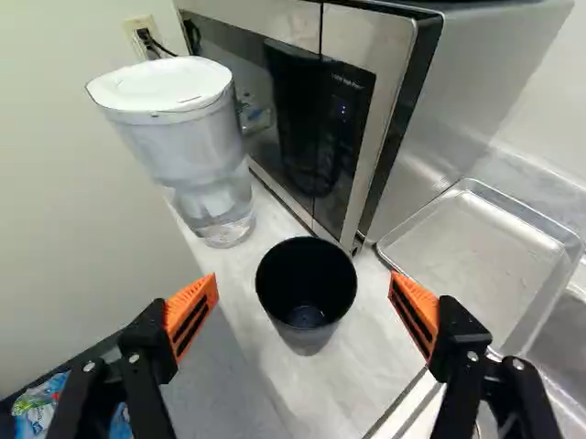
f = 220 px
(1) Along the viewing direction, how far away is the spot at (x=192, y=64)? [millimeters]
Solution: 274 mm
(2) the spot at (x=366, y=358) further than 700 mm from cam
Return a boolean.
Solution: false
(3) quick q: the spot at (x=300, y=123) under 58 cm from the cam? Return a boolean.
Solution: true
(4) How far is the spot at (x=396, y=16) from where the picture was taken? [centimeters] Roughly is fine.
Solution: 13 cm
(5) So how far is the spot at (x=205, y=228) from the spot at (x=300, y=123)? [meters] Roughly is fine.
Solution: 0.23 m
